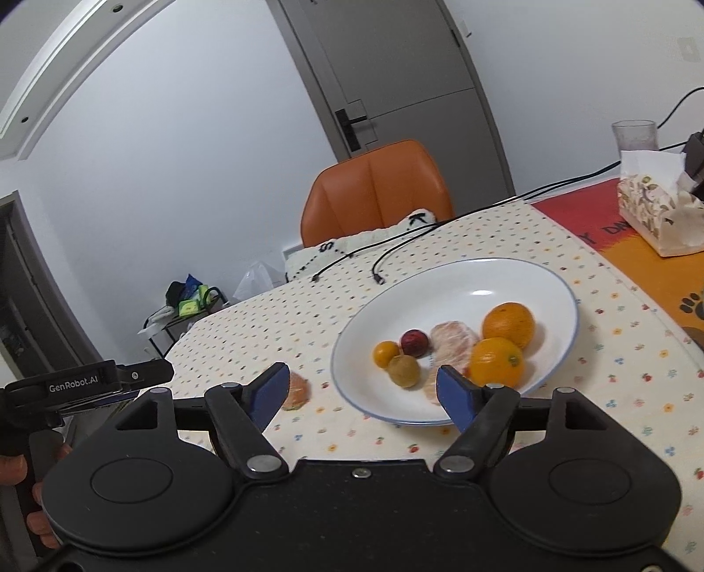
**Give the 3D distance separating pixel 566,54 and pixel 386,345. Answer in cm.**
It's about 106.0 centimeters.

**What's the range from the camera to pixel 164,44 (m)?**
About 1.277 meters from the camera.

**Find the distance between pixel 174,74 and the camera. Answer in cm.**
138.1 centimeters from the camera.

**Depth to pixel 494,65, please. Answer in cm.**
Around 116.4 centimeters.

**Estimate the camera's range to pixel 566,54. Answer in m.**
I'd estimate 0.666 meters.

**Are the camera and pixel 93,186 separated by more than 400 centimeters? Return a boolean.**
False

